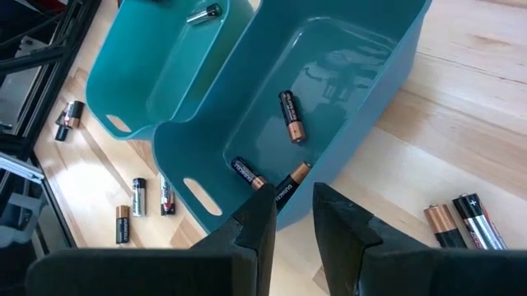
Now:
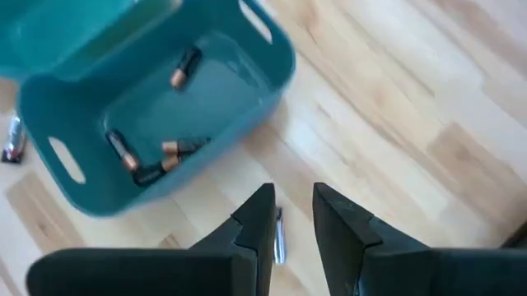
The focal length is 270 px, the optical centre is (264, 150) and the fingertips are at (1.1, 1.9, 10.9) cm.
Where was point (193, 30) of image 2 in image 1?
[284, 26]
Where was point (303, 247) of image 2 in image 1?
out of view
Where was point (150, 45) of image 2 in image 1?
[247, 58]
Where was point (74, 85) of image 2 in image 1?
[192, 124]
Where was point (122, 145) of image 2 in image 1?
[248, 170]
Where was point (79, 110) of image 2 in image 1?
[202, 147]
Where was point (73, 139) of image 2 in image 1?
[203, 176]
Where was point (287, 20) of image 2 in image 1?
out of view
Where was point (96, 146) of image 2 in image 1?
[225, 178]
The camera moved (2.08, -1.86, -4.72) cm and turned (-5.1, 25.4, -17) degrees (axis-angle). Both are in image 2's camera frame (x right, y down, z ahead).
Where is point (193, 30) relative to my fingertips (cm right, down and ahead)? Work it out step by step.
Match in image 1: (284, 26)
Lens distortion: small
With the camera's turn undone = (284, 26) rotated by (5.1, -25.4, 17) degrees = (204, -16)
Shift in y = -16 - 30 = -46 px
Pixels from centre = -16 - 150 = -166 px
Depth = (focal length * move down - pixels from centre * move ahead) / shift = (270 * (-1.86) - (-166) * (-4.72)) / (-46) = (-502.2 - 783.52) / (-46) = -1285.72 / (-46) = 28.0 cm
Right of the camera ≈ -7.5 cm
Down from the camera ≈ -12.7 cm
Offset = (right, down, depth) - fingertips = (-7.5, -12.7, 28.0) - (1.1, 1.9, 10.9) = (-8.6, -14.6, 17.1) cm
Between the fingers? no
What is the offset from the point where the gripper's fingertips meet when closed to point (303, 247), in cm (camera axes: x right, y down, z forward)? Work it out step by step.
Match in image 1: out of view, so can't triangulate
Depth ≈ 25.2 cm
Right of the camera = (x - centre x) * depth / focal length = (303 - 264) * 25.2 / 270 = 3.6 cm
Down from the camera = (y - centre y) * depth / focal length = (247 - 150) * 25.2 / 270 = 9.1 cm
Offset = (right, down, depth) - fingertips = (3.6, 9.1, 25.2) - (1.1, 1.9, 10.9) = (2.5, 7.2, 14.3) cm
Between the fingers? no
